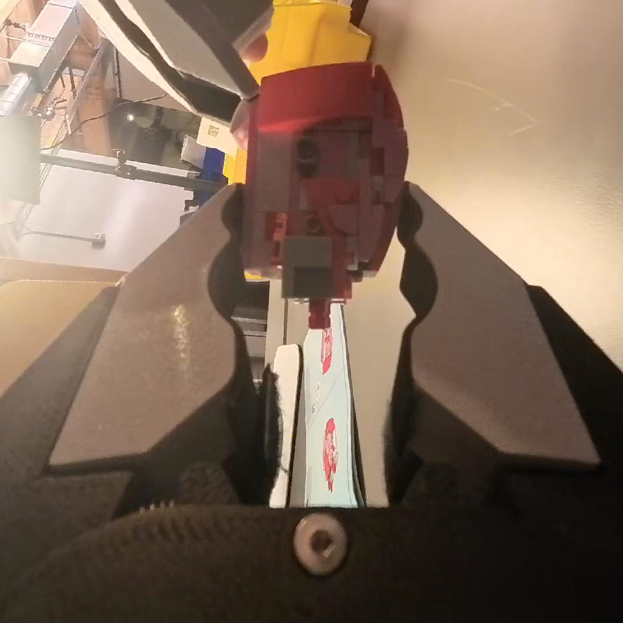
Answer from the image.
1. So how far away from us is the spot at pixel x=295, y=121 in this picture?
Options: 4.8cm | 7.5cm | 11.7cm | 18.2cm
11.7cm
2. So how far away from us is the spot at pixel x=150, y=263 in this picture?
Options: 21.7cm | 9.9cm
9.9cm
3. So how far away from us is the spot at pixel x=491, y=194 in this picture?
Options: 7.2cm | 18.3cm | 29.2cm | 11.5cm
18.3cm
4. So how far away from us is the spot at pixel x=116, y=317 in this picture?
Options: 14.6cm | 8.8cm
8.8cm
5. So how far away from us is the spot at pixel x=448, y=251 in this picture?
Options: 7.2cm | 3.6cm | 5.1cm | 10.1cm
10.1cm
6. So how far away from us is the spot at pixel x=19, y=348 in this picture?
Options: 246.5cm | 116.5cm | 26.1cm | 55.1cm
55.1cm
